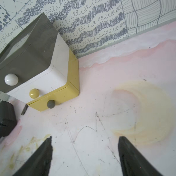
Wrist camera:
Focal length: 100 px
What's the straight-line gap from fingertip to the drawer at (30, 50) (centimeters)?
20.4 cm
